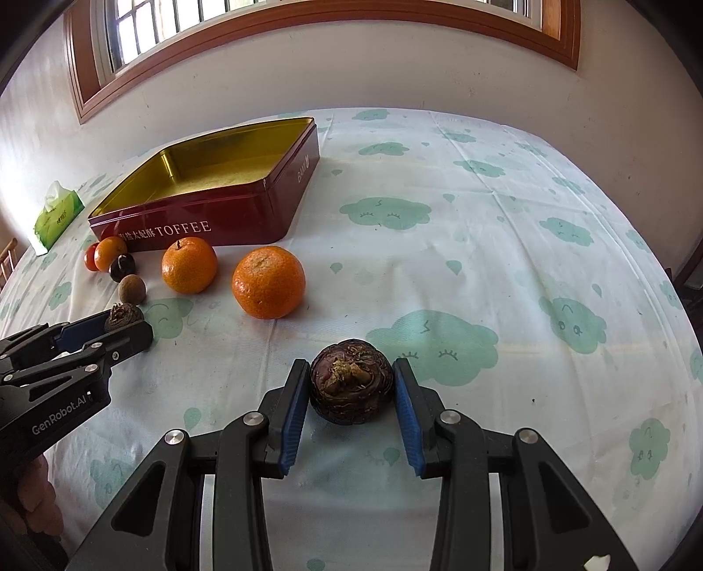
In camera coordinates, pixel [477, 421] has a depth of 10.9 cm.
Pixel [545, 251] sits 18.0 cm from the camera.
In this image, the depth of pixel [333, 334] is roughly 14.3 cm.
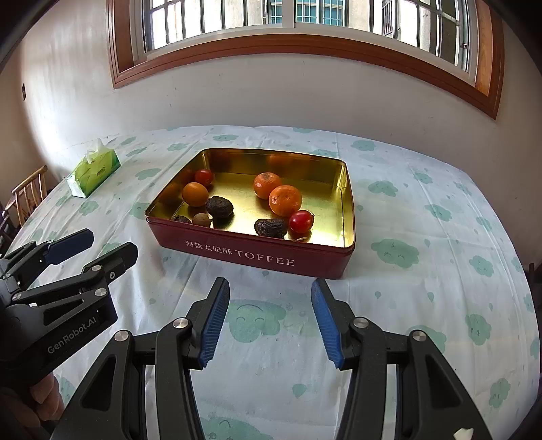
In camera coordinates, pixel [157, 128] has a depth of 71.9 cm.
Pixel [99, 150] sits 35.4 cm from the camera.
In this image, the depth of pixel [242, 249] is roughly 20.5 cm.
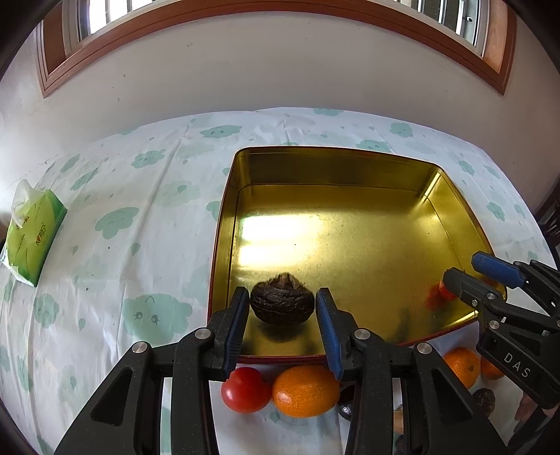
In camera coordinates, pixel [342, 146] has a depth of 29.1 cm.
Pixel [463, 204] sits 16.6 cm from the camera.
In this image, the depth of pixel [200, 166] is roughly 25.2 cm.
